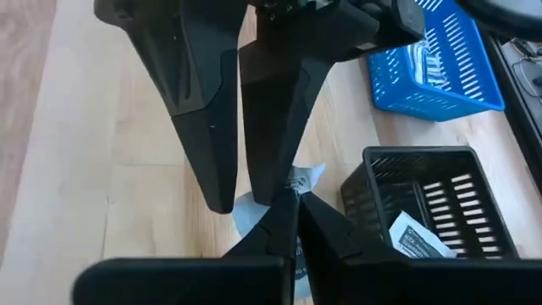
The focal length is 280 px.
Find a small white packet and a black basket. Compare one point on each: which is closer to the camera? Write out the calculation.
Small white packet: at (415, 241), depth ≈ 22.0 cm
Black basket: at (426, 181), depth ≈ 24.2 cm
Comparison: 22.0 < 24.2
Closer: small white packet
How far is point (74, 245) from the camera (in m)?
0.150
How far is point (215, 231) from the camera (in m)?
0.180
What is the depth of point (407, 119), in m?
0.285
